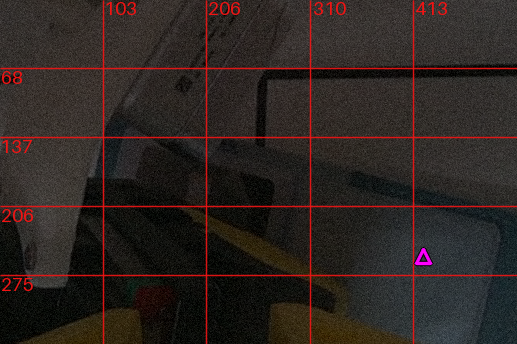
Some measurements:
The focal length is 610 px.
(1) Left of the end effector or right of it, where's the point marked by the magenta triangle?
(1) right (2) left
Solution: (1)
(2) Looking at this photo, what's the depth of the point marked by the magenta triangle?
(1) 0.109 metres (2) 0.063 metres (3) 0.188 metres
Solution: (3)
